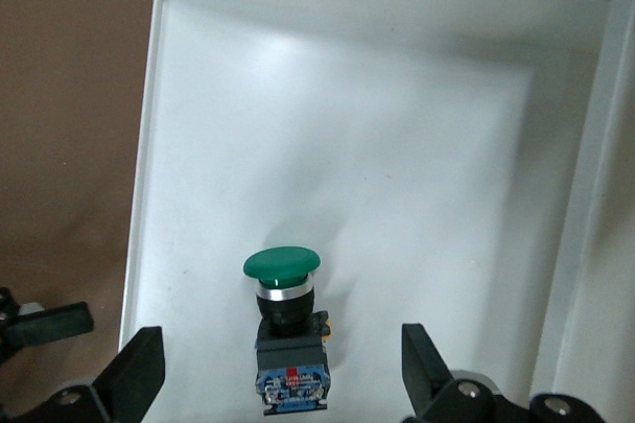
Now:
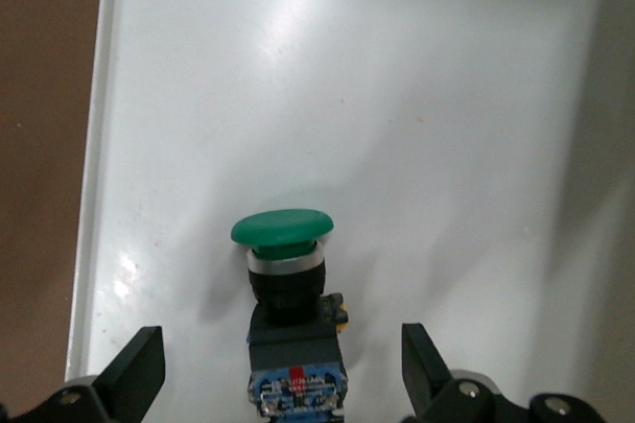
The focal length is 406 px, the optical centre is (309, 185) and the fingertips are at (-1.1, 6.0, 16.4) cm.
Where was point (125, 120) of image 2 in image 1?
[162, 177]
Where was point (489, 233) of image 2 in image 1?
[444, 264]
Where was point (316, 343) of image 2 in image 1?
[307, 350]
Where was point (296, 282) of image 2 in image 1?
[291, 305]
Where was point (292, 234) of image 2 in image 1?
[290, 271]
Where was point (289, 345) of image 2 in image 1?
[287, 351]
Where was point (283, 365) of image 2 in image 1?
[282, 366]
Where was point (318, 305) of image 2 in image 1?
[308, 321]
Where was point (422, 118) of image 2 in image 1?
[391, 175]
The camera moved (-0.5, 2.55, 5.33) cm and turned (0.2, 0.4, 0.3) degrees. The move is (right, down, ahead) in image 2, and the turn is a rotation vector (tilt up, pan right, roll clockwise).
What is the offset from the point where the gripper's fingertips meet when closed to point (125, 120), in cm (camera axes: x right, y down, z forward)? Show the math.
Match in image 1: (162, 177)
Lens distortion: small
Corrected for the turn = (162, 177) rotated by (-0.2, -0.4, -0.3) degrees = (159, 179)
Shift in y = 179 - 120 = 59 px
Pixels from centre = 179 - 185 = -6 px
Depth = (focal length * move down - pixels from centre * move ahead) / shift = (406 * 2.55 - (-6) * 5.33) / 59 = (1035.3 - (-31.98)) / 59 = 1067.28 / 59 = 18.1 cm
Right of the camera = (x - centre x) * depth / focal length = (125 - 309) * 18.1 / 406 = -8.2 cm
Down from the camera = (y - centre y) * depth / focal length = (120 - 185) * 18.1 / 406 = -2.9 cm
From the fingertips = (right, down, depth) - fingertips = (-8.2, -2.9, 18.1) - (-1.1, 6.0, 16.4) = (-7.1, -8.9, 1.7) cm
Between the fingers? no
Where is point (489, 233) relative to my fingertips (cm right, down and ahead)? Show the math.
Match in image 1: (444, 264)
Lens distortion: small
Corrected for the turn = (444, 264) rotated by (-0.2, -0.4, -0.3) degrees = (441, 265)
Shift in x = 441 - 489 = -48 px
Pixels from centre = 441 - 309 = 132 px
Depth = (focal length * move right - pixels from centre * move ahead) / shift = (406 * (-0.5) - 132 * 5.33) / (-48) = (-203 - 703.56) / (-48) = -906.56 / (-48) = 18.9 cm
Right of the camera = (x - centre x) * depth / focal length = (489 - 309) * 18.9 / 406 = 8.4 cm
Down from the camera = (y - centre y) * depth / focal length = (233 - 185) * 18.9 / 406 = 2.2 cm
From the fingertips = (right, down, depth) - fingertips = (8.4, 2.2, 18.9) - (-1.1, 6.0, 16.4) = (9.5, -3.8, 2.5) cm
Between the fingers? no
